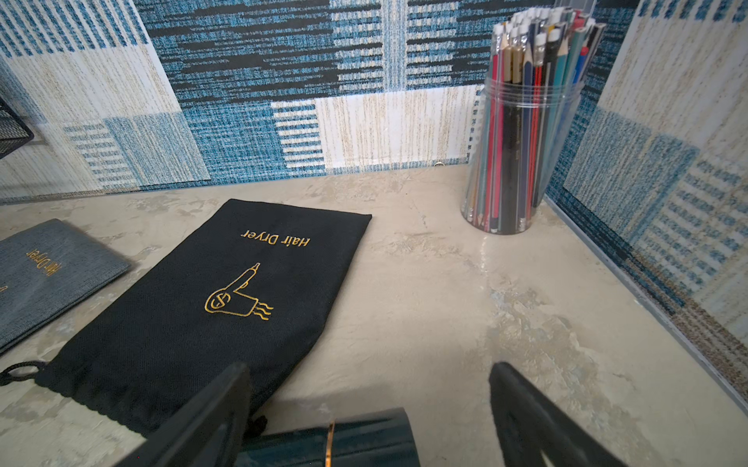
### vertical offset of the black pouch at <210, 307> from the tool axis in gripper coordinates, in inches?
The up/down offset of the black pouch at <210, 307> from the tool axis, in the gripper's frame, is 3.6 inches down.

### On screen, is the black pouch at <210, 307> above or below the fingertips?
The black pouch at <210, 307> appears above the fingertips in the camera image.

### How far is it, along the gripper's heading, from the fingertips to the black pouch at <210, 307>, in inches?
The approach depth from the fingertips to the black pouch at <210, 307> is about 5.4 inches.

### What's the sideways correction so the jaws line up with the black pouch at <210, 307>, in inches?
Taken left-right from the claw, the black pouch at <210, 307> is located 6.3 inches left.

